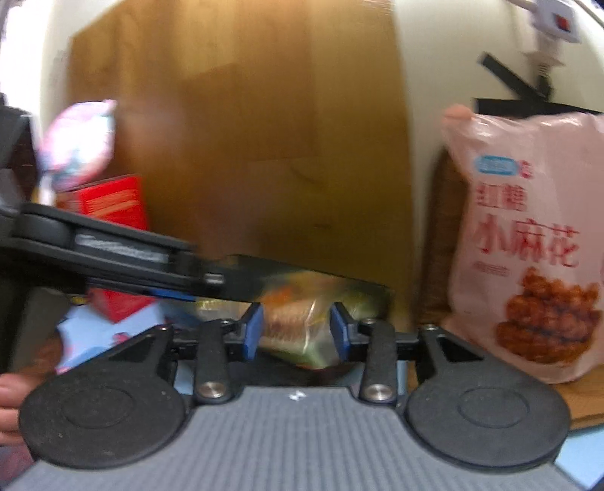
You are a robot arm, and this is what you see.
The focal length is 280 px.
Looking at this photo, would you say the point at <442, 301> is nearer to the camera than the point at <121, 66>? yep
The tall pink snack bag at <529, 246> closer than 300 mm to the lens? yep
Give me the depth of the red gift box at <113, 204>. 319 mm
Please verify whether the lens is less than 40 mm from the point at <371, 325>. nope
Guess how far the point at <432, 112> is from the lens. 230 mm
How far back from the lens is the point at <153, 337>? 78 mm
